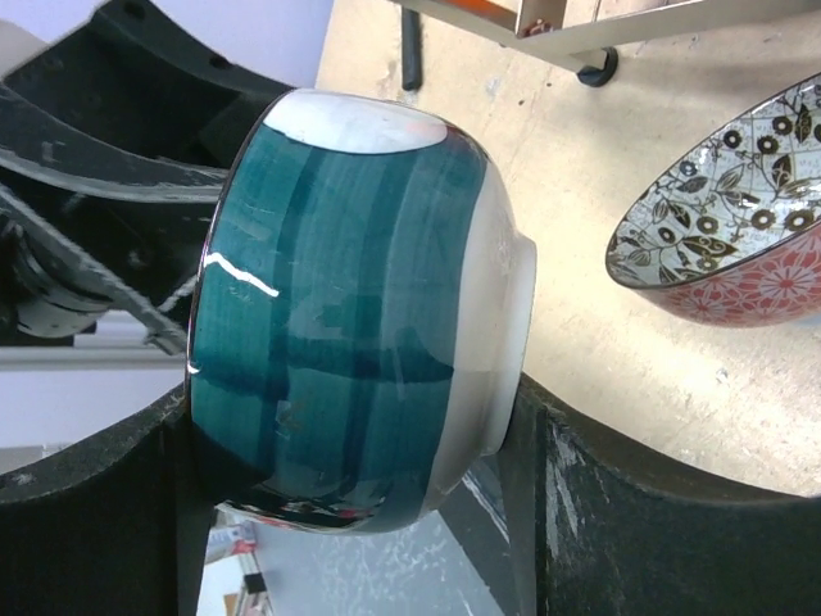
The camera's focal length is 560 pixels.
width of the bowl at (368, 279) in scene:
6.6 cm
